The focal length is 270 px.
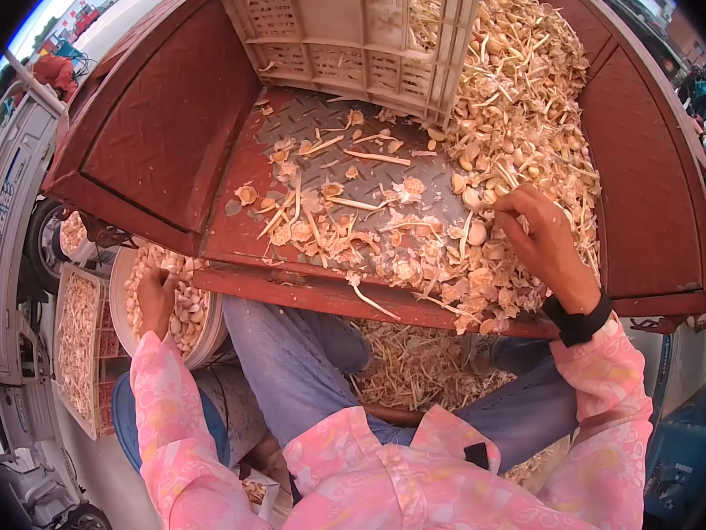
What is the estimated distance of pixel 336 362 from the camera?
1.668 feet

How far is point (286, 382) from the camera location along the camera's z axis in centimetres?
34.7

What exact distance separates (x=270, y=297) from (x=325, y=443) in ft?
0.762

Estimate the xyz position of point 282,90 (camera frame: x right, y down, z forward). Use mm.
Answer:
(-120, -296, 379)

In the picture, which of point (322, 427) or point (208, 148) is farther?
point (322, 427)

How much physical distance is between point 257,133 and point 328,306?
0.919 feet

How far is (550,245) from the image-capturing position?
20.7 centimetres

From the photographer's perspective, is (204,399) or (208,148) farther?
(204,399)

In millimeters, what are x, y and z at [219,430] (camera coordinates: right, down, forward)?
(-250, 304, 388)

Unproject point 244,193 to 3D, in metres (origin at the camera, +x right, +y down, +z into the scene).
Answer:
(-0.144, -0.096, 0.333)

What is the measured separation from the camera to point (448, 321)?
0.318 m

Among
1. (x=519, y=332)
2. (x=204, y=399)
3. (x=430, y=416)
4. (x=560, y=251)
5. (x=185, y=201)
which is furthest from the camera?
(x=204, y=399)

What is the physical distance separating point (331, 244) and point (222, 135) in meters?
0.223

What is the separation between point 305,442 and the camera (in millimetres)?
340

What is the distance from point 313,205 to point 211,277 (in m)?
0.161

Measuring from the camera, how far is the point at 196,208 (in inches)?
11.74

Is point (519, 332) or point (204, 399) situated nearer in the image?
point (519, 332)

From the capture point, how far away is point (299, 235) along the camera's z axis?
324 millimetres

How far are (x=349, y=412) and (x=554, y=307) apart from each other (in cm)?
31.8

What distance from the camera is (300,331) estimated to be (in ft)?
1.236

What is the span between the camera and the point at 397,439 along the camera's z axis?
322 mm

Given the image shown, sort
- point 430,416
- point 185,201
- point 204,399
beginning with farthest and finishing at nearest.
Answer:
point 204,399, point 430,416, point 185,201

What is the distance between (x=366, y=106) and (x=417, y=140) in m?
0.098
